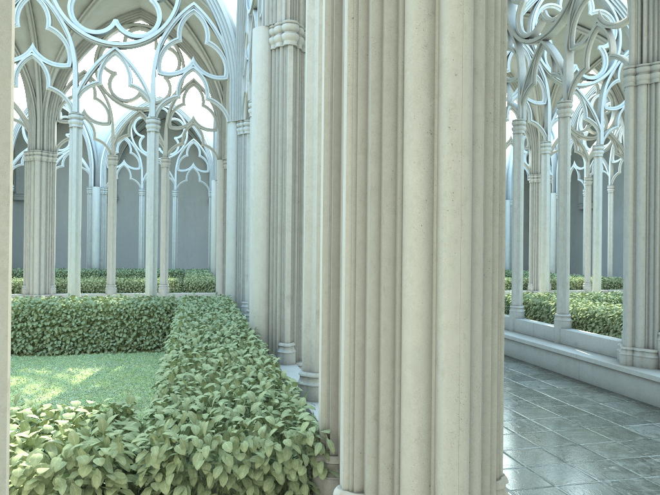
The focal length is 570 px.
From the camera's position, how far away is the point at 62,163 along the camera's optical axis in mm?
21936

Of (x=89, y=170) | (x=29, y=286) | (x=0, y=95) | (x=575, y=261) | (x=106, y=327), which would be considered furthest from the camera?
(x=575, y=261)

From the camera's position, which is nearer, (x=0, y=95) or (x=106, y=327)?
(x=0, y=95)

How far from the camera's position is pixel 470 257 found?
2089 mm

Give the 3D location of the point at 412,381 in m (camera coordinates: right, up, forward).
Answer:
(0.31, -0.50, 2.13)

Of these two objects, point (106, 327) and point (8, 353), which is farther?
point (106, 327)

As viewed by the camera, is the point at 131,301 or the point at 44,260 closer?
the point at 131,301

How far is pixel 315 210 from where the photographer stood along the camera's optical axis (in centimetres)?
442

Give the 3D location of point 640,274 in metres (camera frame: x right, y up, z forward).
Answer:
(3.81, -0.33, 7.01)

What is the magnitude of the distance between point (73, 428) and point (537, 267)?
1606cm

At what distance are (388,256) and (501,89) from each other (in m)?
0.87

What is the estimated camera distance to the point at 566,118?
8737 millimetres

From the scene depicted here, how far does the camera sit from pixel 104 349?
904 centimetres

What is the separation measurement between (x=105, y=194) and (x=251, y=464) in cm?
2160

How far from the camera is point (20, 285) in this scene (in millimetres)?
14236

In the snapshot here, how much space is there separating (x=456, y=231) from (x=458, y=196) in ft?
0.42

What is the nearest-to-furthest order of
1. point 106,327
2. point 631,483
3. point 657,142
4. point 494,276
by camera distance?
1. point 494,276
2. point 631,483
3. point 657,142
4. point 106,327

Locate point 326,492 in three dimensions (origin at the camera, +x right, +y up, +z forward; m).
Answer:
(-0.02, -1.12, 2.62)

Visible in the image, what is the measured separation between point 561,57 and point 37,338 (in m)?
9.33

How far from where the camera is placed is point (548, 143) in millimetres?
11952

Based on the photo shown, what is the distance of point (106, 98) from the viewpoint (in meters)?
14.4

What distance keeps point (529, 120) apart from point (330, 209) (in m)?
10.4

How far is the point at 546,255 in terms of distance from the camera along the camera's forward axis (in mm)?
11968
